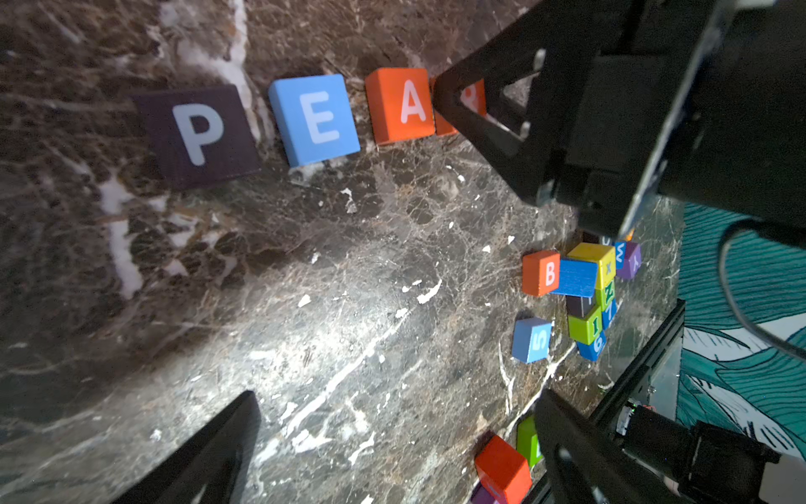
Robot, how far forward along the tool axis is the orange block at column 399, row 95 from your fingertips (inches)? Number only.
3.5
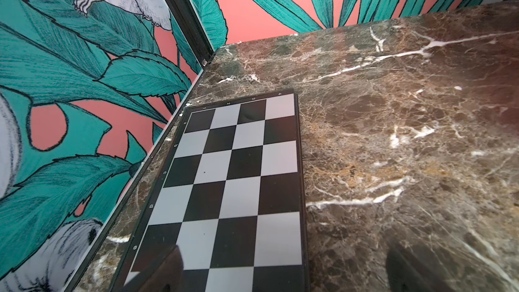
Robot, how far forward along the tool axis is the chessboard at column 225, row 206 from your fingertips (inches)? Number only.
2.5
